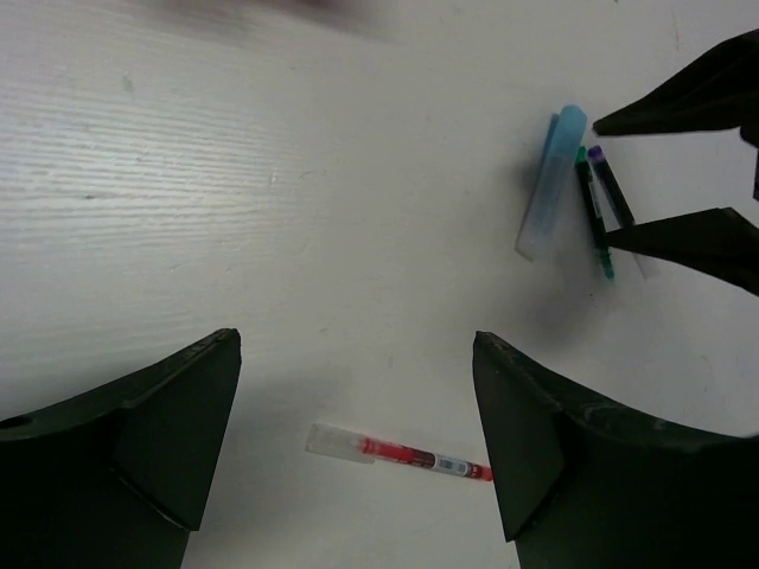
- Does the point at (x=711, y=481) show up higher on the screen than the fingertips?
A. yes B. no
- B. no
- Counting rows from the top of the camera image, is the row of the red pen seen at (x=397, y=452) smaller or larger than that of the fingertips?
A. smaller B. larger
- B. larger
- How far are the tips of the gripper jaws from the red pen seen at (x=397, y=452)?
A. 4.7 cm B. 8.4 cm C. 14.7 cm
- C. 14.7 cm
